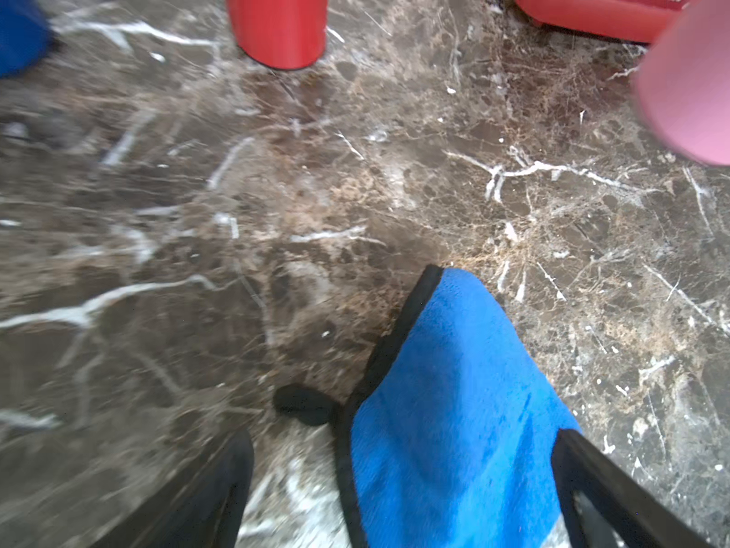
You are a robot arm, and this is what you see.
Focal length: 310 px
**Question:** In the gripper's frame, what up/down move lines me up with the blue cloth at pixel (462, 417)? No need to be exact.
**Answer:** down 29 millimetres

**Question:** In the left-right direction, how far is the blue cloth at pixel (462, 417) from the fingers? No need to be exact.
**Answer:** right 28 millimetres

